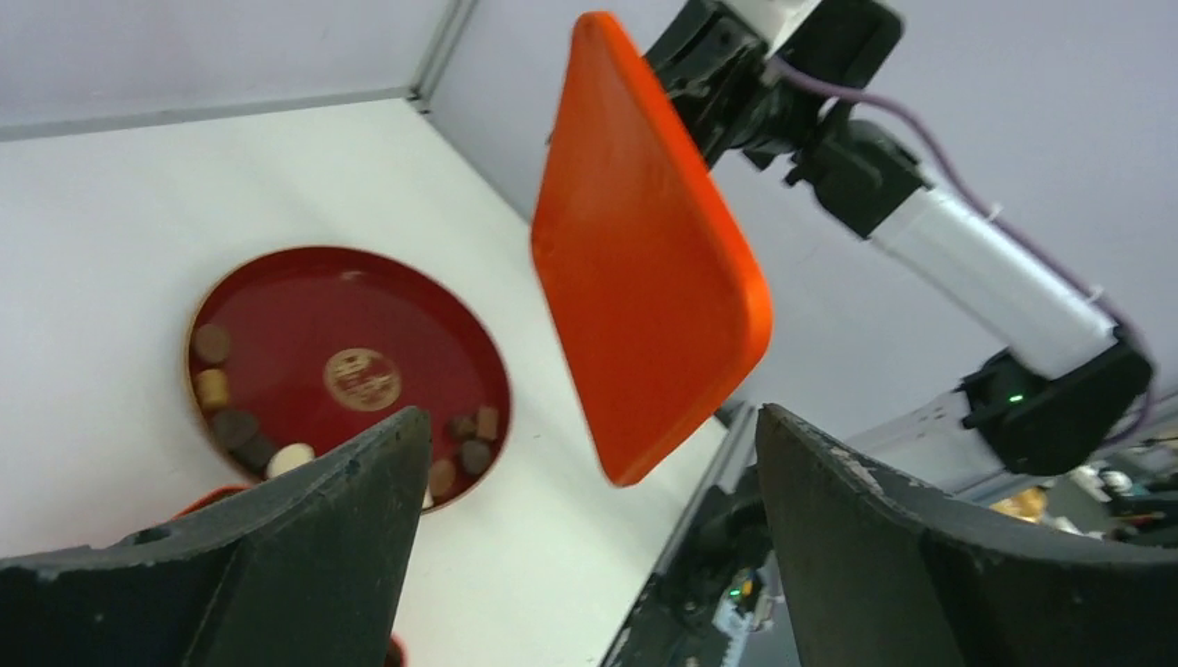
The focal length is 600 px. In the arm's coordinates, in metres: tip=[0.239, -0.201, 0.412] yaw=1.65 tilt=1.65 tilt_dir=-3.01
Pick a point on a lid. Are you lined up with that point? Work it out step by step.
Lid: at (646, 250)
Spot straight below the gripper: below the image
Error right in the image ≈ 0.040 m
Error up in the image ≈ 0.115 m
Image right, in the arm's axes = (cos(yaw), sin(yaw)) = (cos(1.65), sin(1.65)) = (-0.079, 0.997)
Image up, in the arm's axes = (-sin(yaw), cos(yaw)) = (-0.997, -0.079)
Move = error right × image right + error up × image up = 0.040 × (-0.079, 0.997) + 0.115 × (-0.997, -0.079) = (-0.118, 0.031) m
Goal = tip + move = (0.239, -0.201) + (-0.118, 0.031) = (0.121, -0.170) m
Length of the move = √((-0.118)² + 0.031²) = 0.122 m
Lined up (within 0.02 m)? 0.122 ≥ 0.02, so no
